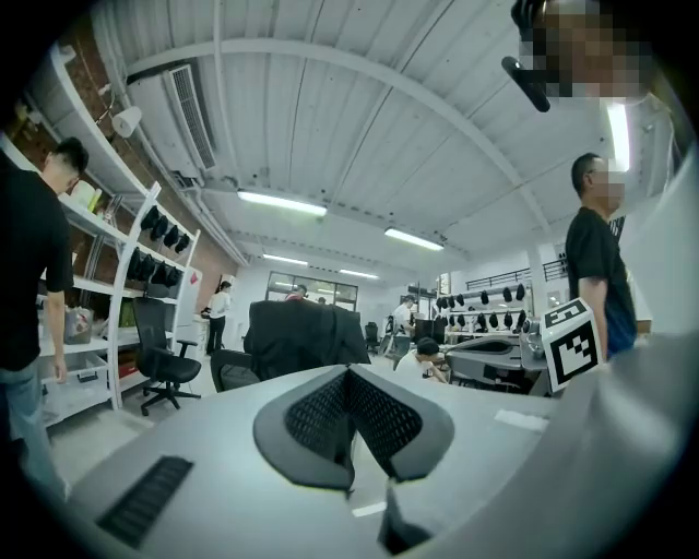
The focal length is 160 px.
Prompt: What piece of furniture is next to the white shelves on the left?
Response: A black office chair is next to the white shelves.

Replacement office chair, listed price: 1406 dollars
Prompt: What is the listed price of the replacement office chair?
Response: The listed price is 1406 dollars.

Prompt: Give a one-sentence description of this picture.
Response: A wide, fisheye view from a gripper shows a bright white workshop or office with several people, shelves, chairs and long ceiling lights.

Prompt: How far would I have to move to get from the dark clothing at (301, 339) to the spot at pixel (415, 161) in a straight line in meters? Digits only.
Response: 2.16

Prompt: Checking: how far is the dark clothing at (301, 339) from my camera right now in meters? Digits only.
Response: 0.38

Prompt: does the spot at pixel (274, 284) exceed 3 m in distance from the camera
Reply YES or NO.
Response: YES

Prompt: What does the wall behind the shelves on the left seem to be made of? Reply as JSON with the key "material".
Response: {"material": "brick"}

Prompt: From this vantage point, how far off is the spot at pixel (315, 216) in meters? Digits only.
Response: 3.00

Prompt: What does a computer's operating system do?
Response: It manages the computer's hardware and lets other programs run on it.

